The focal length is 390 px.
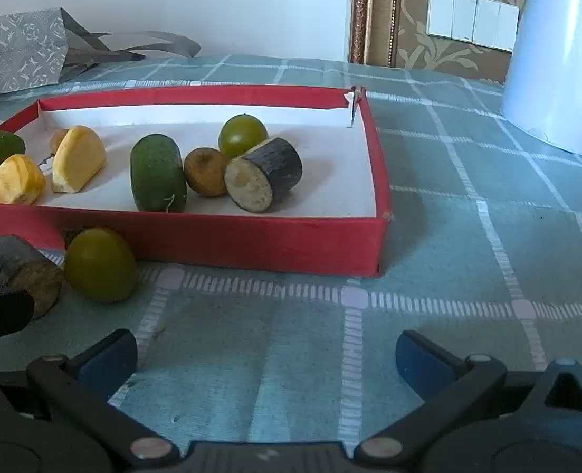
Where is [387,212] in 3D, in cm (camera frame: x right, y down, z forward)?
(4.3, -1.1, 17.2)

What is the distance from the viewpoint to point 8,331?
0.119m

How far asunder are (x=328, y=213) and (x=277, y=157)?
43 millimetres

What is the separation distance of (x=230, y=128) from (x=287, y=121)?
83mm

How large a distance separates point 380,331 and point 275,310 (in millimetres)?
48

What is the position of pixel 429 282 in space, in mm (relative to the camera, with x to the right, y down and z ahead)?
(71, 23, 192)

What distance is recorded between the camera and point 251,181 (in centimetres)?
21.8

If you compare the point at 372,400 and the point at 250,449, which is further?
the point at 372,400

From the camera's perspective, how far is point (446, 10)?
1.837 ft

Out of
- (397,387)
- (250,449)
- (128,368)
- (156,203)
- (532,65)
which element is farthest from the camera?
(532,65)

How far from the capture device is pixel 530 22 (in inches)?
13.72

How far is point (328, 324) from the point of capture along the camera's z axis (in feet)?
0.553

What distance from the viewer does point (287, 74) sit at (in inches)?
19.31

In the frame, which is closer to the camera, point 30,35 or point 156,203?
point 156,203

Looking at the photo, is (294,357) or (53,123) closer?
(294,357)

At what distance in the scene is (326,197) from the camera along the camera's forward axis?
0.242m

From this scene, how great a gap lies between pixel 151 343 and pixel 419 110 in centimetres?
36.9

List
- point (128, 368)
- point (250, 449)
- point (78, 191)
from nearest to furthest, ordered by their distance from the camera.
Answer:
point (250, 449) < point (128, 368) < point (78, 191)

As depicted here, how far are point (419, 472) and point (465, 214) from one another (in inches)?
8.73

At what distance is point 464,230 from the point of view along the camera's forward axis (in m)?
0.229

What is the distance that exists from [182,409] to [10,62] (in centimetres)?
59.3

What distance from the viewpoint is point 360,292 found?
0.606 feet

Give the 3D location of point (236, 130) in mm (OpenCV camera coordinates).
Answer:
(-36, -72, 257)
